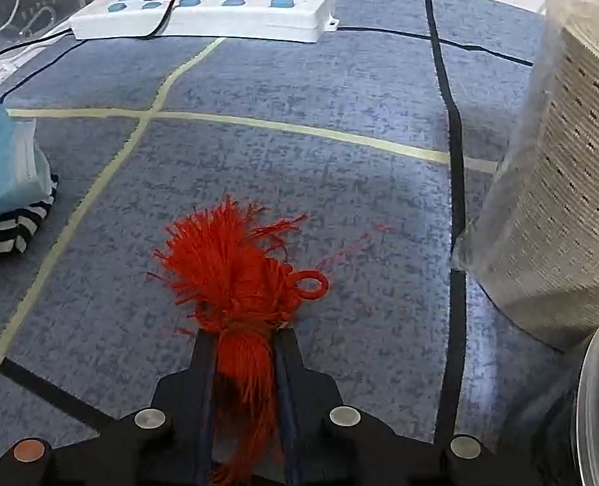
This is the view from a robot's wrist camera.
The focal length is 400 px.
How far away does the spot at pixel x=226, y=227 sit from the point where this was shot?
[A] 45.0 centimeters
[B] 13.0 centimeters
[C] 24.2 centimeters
B
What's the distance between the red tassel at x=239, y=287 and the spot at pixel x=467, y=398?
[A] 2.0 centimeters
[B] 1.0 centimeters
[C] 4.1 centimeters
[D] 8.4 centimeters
D
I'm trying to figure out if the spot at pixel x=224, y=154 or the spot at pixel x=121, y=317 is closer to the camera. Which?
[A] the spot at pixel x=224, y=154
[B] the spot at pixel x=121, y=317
B
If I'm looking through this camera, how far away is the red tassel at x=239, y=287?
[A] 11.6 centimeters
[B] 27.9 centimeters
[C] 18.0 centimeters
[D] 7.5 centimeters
A
